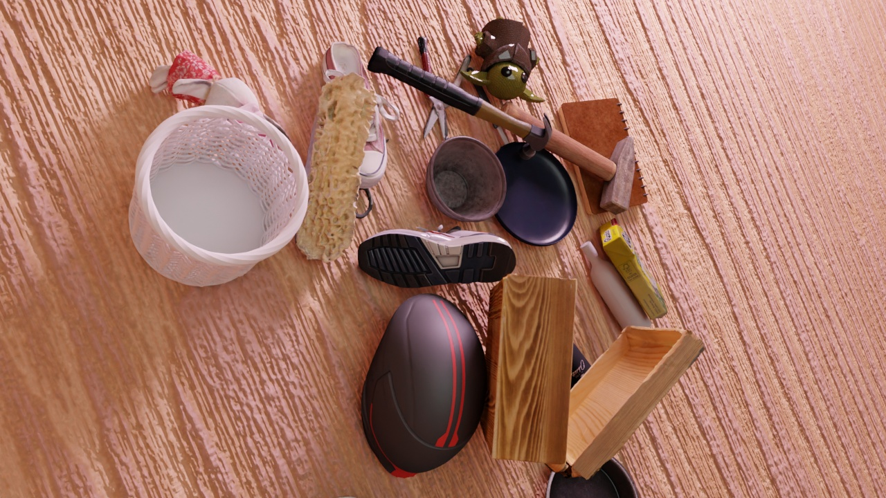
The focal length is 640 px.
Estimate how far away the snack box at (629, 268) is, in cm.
119.2
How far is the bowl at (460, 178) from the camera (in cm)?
105.7
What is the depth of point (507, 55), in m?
1.11
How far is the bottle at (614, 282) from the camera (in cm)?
118.9
